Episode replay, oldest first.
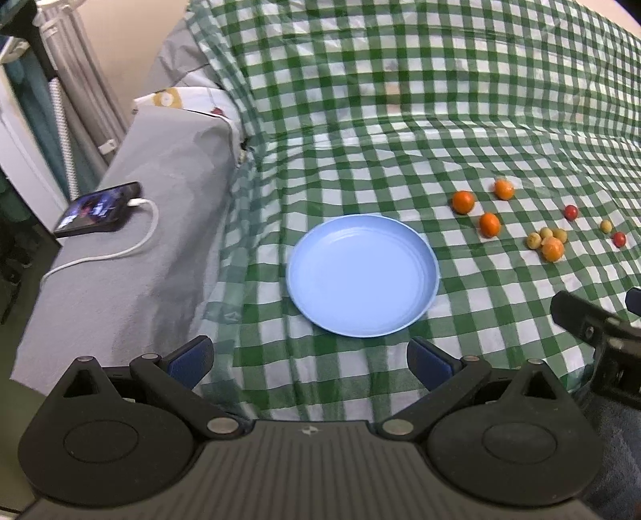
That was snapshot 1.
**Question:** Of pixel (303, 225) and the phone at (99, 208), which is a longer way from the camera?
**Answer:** pixel (303, 225)

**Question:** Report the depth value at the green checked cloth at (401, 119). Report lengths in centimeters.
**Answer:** 61.3 cm

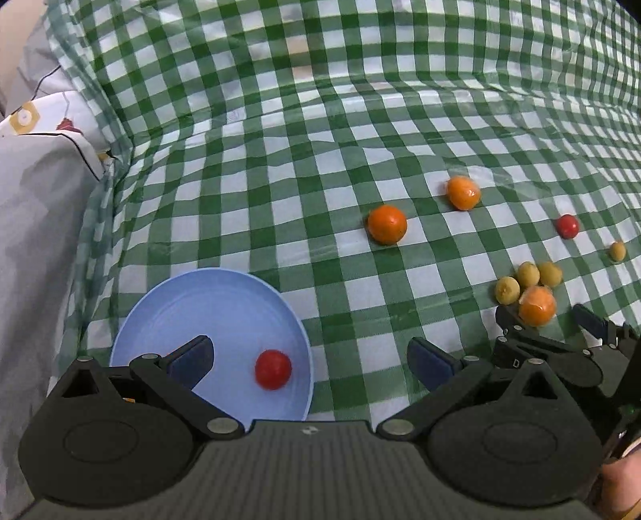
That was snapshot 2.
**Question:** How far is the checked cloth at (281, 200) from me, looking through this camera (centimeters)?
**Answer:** 32.9 cm

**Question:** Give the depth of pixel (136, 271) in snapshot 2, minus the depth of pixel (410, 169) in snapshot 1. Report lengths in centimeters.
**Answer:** -22.9 cm

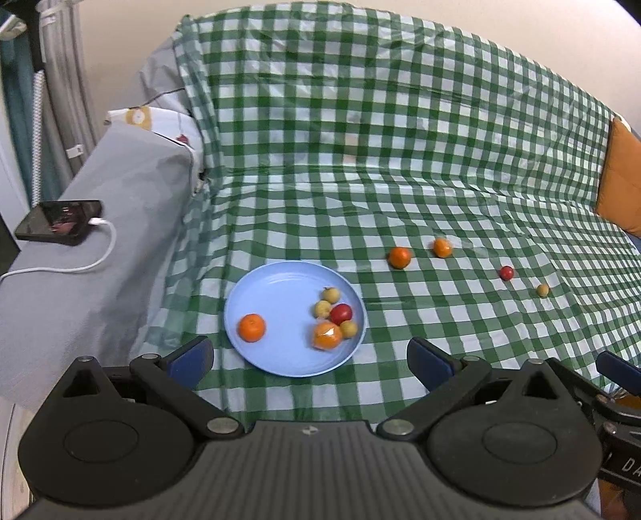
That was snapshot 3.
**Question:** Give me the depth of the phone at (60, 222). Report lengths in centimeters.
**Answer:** 28.0 cm

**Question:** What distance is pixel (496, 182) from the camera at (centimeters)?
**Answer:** 73.3 cm

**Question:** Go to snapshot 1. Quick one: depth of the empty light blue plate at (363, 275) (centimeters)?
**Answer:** 39.1 cm

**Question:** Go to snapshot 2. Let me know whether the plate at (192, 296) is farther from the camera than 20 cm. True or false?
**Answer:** true

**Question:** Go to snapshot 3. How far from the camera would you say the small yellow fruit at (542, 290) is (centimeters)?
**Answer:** 47.2 cm

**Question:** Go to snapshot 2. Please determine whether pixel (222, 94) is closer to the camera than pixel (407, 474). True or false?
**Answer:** false

